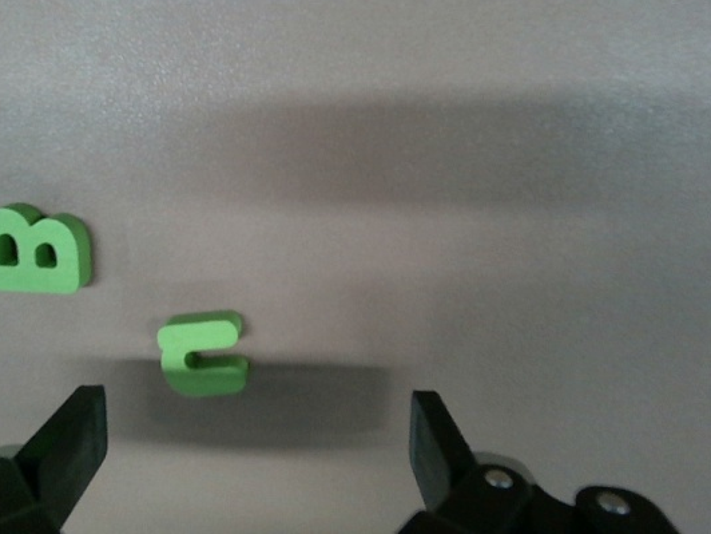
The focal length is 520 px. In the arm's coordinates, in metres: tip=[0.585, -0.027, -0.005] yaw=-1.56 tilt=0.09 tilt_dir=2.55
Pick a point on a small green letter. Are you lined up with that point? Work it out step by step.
Small green letter: at (202, 332)
Spot straight below the gripper: (259, 414)
Gap right in the image ≈ -0.015 m
Gap up in the image ≈ 0.031 m
Image right, in the arm's axes = (cos(yaw), sin(yaw)) = (cos(-1.56), sin(-1.56)) = (0.011, -1.000)
Image up, in the arm's axes = (-sin(yaw), cos(yaw)) = (1.000, 0.011)
Move = gap right · image right + gap up · image up = -0.015 · (0.011, -1.000) + 0.031 · (1.000, 0.011) = (0.031, 0.015) m
New position = tip + move = (0.585, -0.027) + (0.031, 0.015) = (0.616, -0.012) m
Length of the move = √(0.031² + 0.015²) = 0.034 m
Lined up (within 0.02 m)? 0.034 ≥ 0.02, so no
